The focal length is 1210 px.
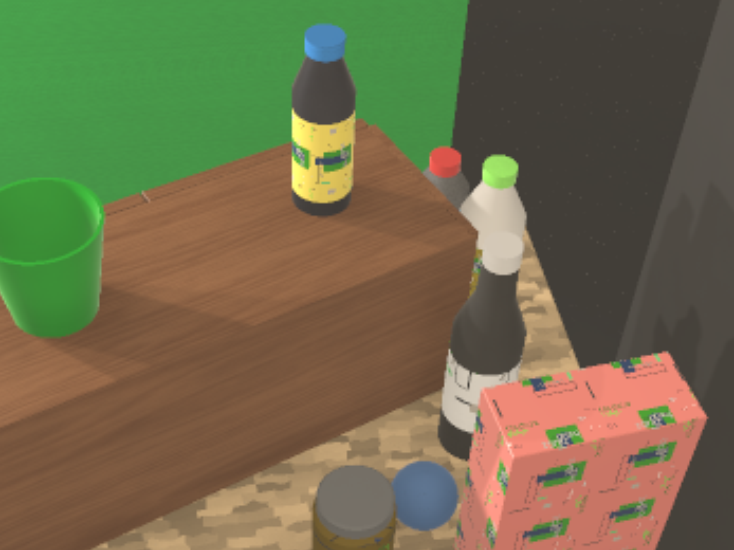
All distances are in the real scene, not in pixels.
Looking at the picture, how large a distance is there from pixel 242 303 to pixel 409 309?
15.2 centimetres

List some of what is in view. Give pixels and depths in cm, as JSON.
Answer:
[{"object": "jar", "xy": [352, 534], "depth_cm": 87.4}, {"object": "cup", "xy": [37, 235], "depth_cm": 89.8}, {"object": "bottle", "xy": [483, 341], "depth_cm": 94.5}, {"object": "box", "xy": [574, 477], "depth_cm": 83.8}]

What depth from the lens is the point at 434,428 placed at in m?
1.071

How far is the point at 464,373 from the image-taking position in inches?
38.34

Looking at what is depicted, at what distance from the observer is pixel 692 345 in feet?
4.104

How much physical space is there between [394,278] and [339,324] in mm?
57

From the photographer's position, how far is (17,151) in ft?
4.942

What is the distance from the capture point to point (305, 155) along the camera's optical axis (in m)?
0.949

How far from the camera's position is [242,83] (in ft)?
4.895

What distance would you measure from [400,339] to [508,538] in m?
0.212

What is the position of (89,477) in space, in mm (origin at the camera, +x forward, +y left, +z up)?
(909, 208, -152)

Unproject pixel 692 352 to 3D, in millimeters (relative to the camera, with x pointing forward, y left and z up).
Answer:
(1252, -339, -80)

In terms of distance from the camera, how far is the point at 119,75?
4.769ft

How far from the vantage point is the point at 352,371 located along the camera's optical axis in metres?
1.007
